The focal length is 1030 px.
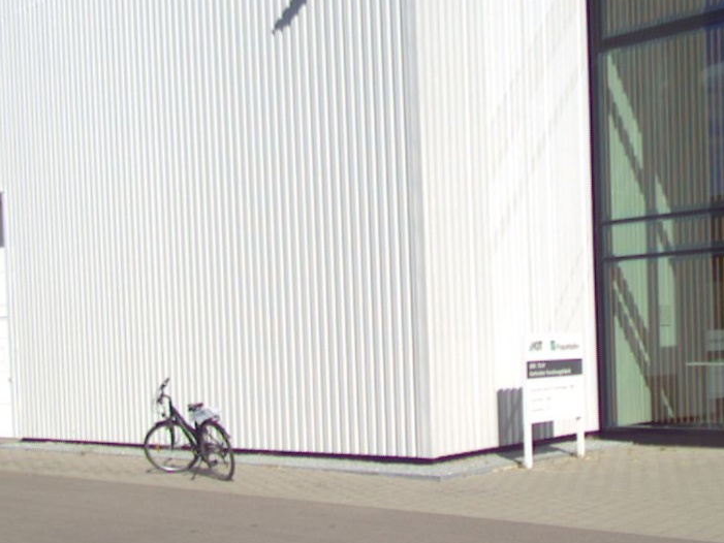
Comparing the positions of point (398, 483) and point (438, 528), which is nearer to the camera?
point (438, 528)

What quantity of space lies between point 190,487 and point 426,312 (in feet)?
10.7

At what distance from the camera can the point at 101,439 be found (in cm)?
1595

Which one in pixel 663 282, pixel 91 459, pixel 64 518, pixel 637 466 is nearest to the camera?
pixel 64 518

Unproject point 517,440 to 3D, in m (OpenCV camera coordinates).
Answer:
(1.97, 2.07, 12.91)

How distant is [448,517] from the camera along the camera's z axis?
8.50m

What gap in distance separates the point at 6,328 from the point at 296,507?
33.2 feet

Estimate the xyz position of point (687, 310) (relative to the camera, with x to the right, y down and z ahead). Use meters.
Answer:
(5.25, 0.63, 16.84)

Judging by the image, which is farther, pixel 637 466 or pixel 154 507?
pixel 637 466

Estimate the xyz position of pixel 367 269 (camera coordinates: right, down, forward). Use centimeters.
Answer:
(6, -1, 1234)

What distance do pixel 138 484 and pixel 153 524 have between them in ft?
9.31

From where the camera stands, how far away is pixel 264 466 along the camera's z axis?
12.6m

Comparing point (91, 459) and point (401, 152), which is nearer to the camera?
point (401, 152)

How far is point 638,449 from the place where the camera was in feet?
42.8

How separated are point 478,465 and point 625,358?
14.6ft

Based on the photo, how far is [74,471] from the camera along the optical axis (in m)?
13.3

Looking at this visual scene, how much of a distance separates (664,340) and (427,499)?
779 cm

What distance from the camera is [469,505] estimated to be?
30.0 ft

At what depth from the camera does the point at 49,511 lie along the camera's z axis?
10.0 meters

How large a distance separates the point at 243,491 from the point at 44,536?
2.35 metres

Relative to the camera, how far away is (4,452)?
54.3 feet

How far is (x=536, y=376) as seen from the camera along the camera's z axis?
11.9 metres

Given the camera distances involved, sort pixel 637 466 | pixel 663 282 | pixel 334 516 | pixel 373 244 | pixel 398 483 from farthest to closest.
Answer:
pixel 663 282 > pixel 373 244 > pixel 637 466 > pixel 398 483 > pixel 334 516
